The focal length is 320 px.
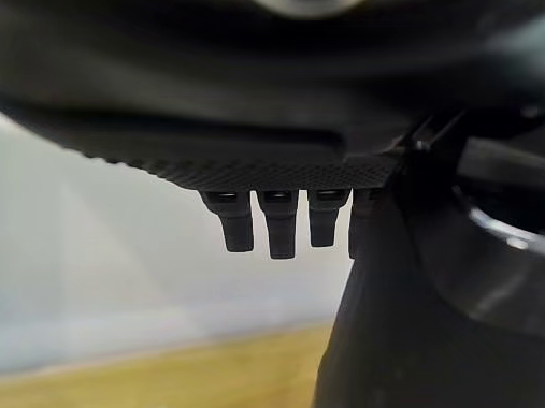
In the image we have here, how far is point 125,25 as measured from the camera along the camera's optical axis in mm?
49

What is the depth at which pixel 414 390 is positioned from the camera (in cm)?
5.8

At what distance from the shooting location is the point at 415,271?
0.057 meters

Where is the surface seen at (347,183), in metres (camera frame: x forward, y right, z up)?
(0.087, 0.020, 0.006)

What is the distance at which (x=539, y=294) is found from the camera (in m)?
0.047

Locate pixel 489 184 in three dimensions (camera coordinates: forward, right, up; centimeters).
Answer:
(5.6, 4.0, 0.4)

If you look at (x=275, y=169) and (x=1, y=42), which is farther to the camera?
(x=275, y=169)

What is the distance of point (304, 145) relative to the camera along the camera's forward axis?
64mm

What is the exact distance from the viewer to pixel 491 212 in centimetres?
5.7

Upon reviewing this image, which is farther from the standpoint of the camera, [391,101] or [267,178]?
[267,178]

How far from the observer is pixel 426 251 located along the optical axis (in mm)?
56

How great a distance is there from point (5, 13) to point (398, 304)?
0.074m

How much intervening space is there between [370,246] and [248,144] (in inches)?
1.28

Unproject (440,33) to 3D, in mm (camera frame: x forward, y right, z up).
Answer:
(46, 24, 24)

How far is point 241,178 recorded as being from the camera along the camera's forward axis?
86 millimetres

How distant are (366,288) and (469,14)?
1.98 inches

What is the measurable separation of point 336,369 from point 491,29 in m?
0.072

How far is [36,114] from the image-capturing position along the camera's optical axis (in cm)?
6.1

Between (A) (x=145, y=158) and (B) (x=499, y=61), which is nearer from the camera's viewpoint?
(B) (x=499, y=61)

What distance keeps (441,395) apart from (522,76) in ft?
0.186
